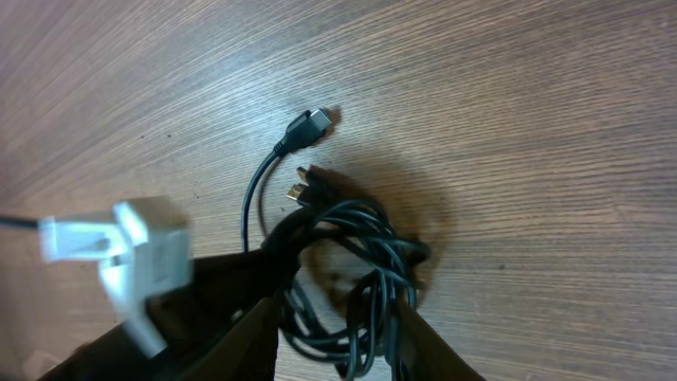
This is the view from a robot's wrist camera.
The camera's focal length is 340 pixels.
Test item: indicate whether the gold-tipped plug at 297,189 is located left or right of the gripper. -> Left.
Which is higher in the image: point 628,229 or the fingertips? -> Point 628,229.
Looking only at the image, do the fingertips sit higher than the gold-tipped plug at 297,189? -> No.
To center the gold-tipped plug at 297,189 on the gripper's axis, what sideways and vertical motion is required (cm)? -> Left: 3.0 cm, down: 3.8 cm.
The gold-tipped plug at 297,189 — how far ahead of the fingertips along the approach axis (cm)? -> Roughly 16.7 cm.
